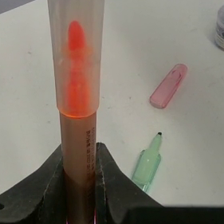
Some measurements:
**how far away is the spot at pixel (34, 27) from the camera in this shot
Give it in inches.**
Around 24.5 inches.

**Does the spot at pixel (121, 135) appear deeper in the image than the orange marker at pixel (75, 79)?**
Yes.

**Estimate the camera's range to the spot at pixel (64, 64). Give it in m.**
Depth: 0.078 meters.

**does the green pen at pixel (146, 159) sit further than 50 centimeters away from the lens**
No.

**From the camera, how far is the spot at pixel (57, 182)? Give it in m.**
0.097 meters or so.

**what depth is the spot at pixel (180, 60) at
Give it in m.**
Its depth is about 0.511 meters.

